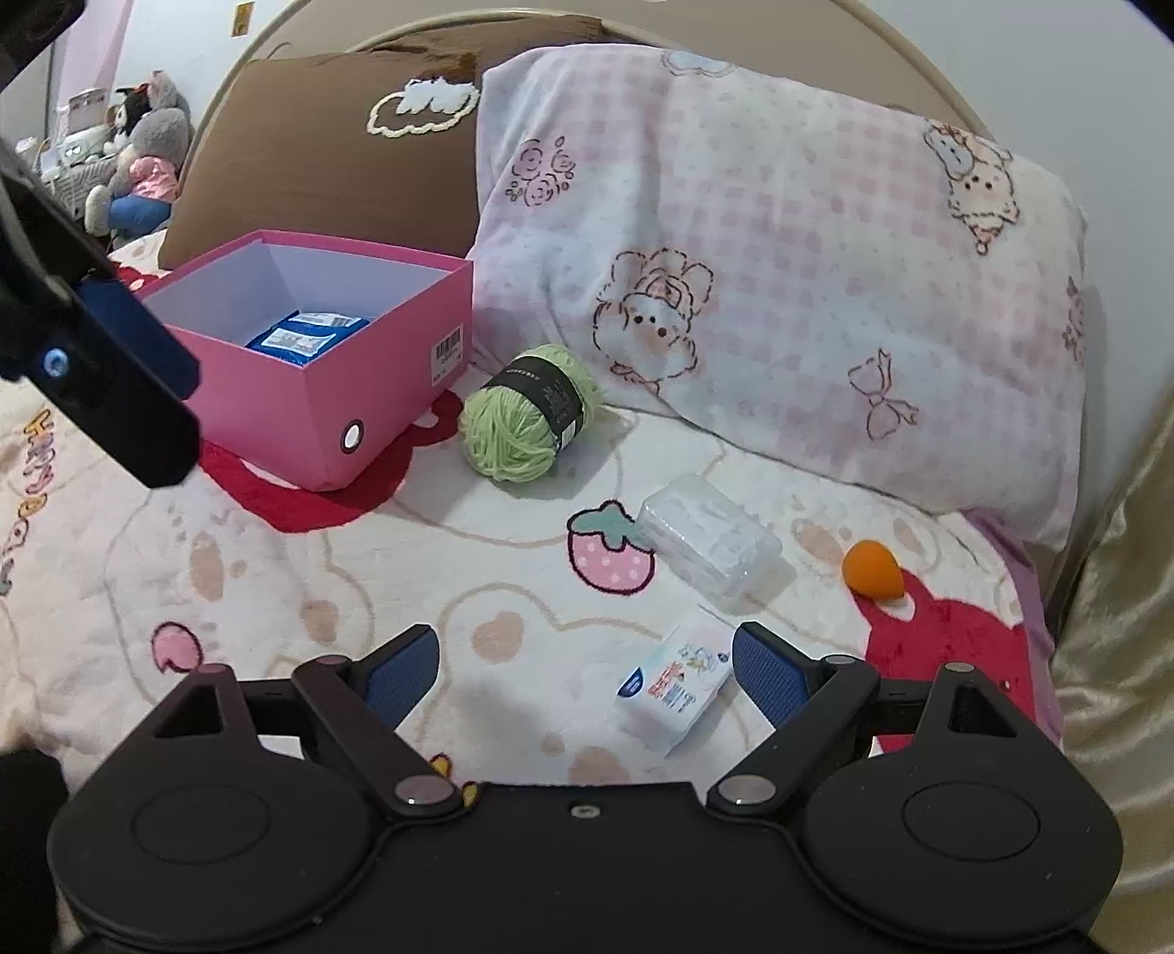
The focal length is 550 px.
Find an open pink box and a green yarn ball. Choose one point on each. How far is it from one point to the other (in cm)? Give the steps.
Open pink box: at (382, 382), depth ≈ 36.3 cm
Green yarn ball: at (525, 414), depth ≈ 36.5 cm
Difference in the image plane ≈ 10.7 cm
Depth difference = 36.5 - 36.3 = 0.2 cm
Distance = √(difference in the image plane² + depth difference²) = √(10.7² + 0.2²) = 10.7 cm
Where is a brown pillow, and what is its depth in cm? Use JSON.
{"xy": [330, 147], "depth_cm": 52.2}
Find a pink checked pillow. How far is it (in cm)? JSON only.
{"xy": [771, 257], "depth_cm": 41.5}
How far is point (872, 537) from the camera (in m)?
0.40
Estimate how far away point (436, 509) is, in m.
0.37
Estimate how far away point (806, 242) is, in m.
0.40
